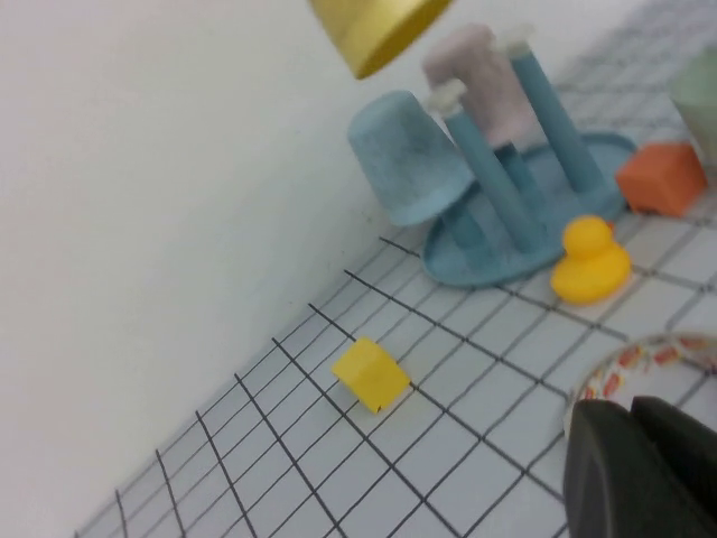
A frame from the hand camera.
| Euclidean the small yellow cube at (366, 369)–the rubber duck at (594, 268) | 160 mm. |
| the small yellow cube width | 47 mm. |
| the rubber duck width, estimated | 39 mm. |
